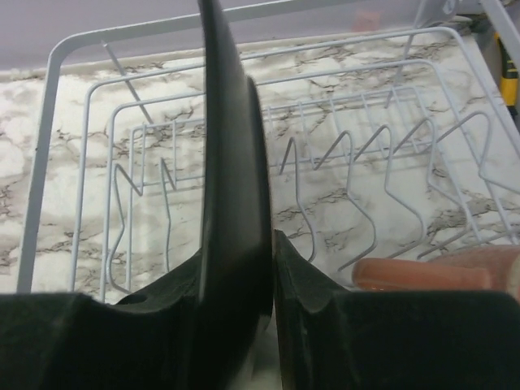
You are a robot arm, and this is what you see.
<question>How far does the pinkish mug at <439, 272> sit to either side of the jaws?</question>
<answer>0.093 m right</answer>
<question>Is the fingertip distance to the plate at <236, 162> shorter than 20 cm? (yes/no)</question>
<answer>yes</answer>
